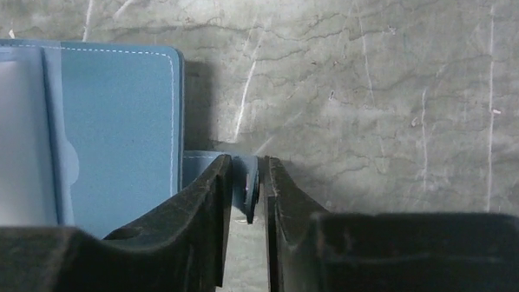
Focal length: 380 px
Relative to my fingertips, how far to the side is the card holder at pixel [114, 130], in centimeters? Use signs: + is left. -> 5.5
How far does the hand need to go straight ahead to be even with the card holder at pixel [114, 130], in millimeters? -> 13
